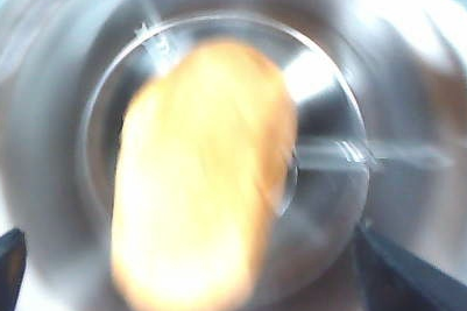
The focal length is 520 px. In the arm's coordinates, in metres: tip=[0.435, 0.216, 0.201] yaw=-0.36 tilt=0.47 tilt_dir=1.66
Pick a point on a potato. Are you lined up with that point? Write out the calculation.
Potato: pixel (203, 178)
Going straight down, the gripper lands at: (212, 225)
Gap right in the picture ~ -0.003 m
Gap up in the picture ~ 0.014 m
Picture right, in the arm's axes = (cos(yaw), sin(yaw)) = (cos(-0.36), sin(-0.36)) = (0.936, -0.352)
Picture up, in the arm's axes = (-sin(yaw), cos(yaw)) = (0.352, 0.936)
Move = gap right * picture right + gap up * picture up = -0.003 * (0.936, -0.352) + 0.014 * (0.352, 0.936) = (0.002, 0.014) m
Goal = tip + move = (0.435, 0.216) + (0.002, 0.014) = (0.437, 0.230) m
Length of the move = sqrt(0.002**2 + 0.014**2) = 0.014 m
Lined up (within 0.02 m)? 0.014 < 0.02, so yes
